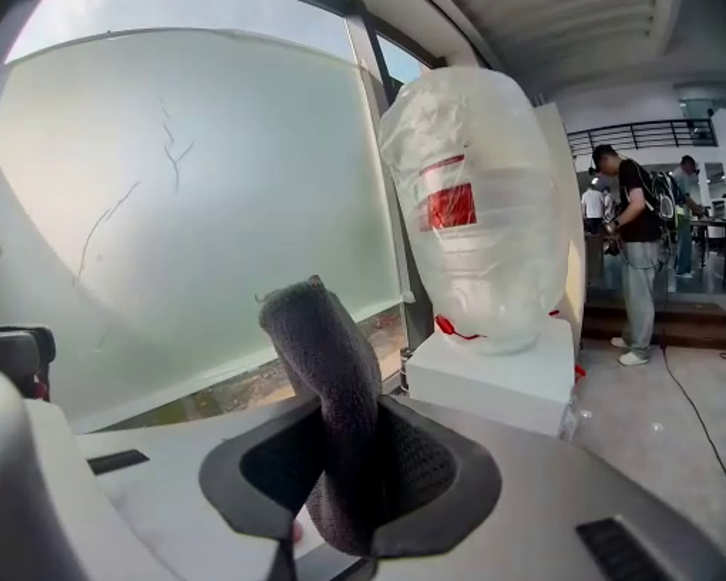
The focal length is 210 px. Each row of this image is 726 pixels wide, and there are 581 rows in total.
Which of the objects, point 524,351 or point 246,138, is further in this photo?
point 246,138

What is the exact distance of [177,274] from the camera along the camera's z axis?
0.46 metres

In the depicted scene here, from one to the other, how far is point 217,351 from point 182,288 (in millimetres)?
200

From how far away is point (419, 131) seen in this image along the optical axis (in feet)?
0.96

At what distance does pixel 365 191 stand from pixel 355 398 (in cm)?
91.9

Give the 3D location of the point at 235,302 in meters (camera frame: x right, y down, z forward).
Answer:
(-0.368, 0.035, 0.566)

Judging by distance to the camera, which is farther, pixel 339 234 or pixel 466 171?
pixel 339 234

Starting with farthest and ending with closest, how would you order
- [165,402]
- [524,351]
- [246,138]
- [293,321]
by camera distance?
[246,138]
[165,402]
[524,351]
[293,321]

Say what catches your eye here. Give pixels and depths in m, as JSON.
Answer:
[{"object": "cloth", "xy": [319, 346], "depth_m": 0.088}, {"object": "bottle", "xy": [473, 198], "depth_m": 0.269}]

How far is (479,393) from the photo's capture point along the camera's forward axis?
300 millimetres

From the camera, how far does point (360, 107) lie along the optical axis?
0.85m

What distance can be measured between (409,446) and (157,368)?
2.217 ft

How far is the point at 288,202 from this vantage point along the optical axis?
0.66 m

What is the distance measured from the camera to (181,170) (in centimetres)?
44.3

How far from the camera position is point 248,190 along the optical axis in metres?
0.57

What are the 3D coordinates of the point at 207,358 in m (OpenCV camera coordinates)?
(-0.438, 0.191, 0.509)

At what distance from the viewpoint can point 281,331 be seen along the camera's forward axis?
90 millimetres

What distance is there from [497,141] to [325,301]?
31.9 centimetres
